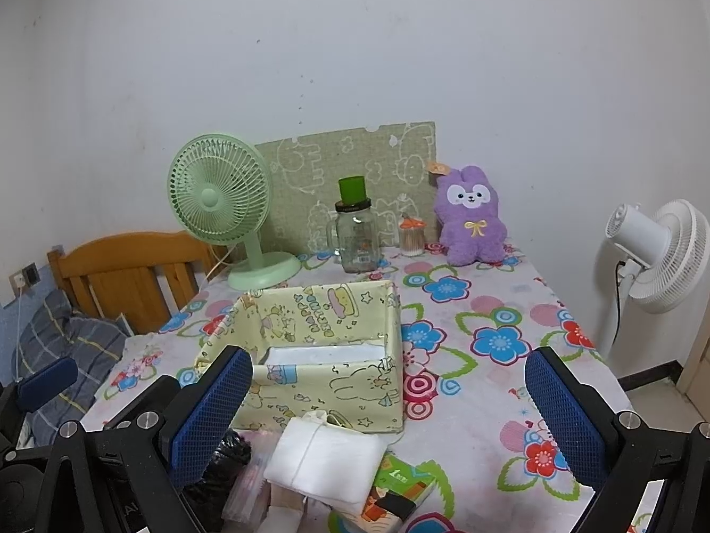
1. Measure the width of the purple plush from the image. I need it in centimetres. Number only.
11.8
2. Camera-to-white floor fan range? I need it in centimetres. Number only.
54.5
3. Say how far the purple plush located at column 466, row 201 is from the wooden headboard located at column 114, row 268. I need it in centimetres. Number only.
108.4
